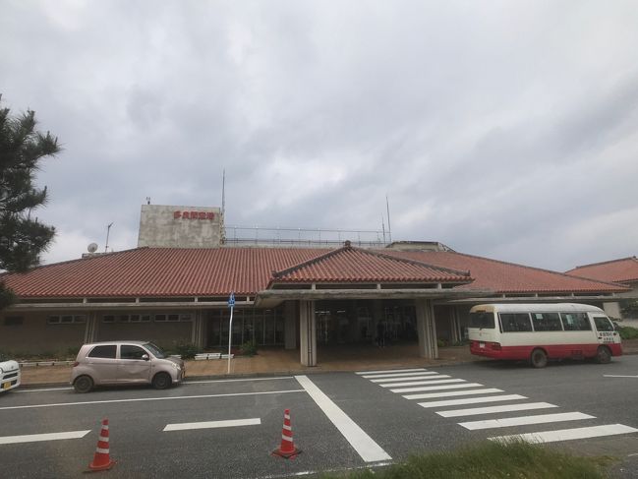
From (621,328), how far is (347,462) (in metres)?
27.8

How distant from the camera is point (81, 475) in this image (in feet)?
18.1

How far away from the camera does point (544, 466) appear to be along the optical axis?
16.1 feet

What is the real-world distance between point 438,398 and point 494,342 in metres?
6.04

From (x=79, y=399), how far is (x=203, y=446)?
22.5 feet

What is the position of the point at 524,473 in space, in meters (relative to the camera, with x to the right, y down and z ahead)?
(2.67, 3.04, 4.79)

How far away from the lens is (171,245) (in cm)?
2755

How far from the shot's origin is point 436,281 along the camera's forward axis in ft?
52.7

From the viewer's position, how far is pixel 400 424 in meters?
7.65

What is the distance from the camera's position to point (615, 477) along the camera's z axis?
4.93 metres

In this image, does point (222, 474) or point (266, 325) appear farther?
point (266, 325)

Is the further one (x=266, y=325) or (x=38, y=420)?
(x=266, y=325)

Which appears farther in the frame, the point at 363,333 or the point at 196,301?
the point at 363,333

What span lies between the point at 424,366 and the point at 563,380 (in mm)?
5004

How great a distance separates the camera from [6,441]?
23.7 feet

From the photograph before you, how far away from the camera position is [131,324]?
2039cm

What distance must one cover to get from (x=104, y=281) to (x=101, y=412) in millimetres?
13035

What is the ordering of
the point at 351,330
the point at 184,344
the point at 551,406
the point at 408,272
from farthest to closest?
the point at 351,330 > the point at 184,344 > the point at 408,272 > the point at 551,406

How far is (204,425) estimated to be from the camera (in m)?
7.88

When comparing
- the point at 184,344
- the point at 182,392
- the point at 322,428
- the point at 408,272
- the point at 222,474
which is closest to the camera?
the point at 222,474

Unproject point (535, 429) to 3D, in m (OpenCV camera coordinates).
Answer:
(4.25, 3.73, 7.24)

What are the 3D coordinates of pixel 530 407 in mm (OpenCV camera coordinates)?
(5048, 4023, 8815)

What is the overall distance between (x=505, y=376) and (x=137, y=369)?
12739 mm
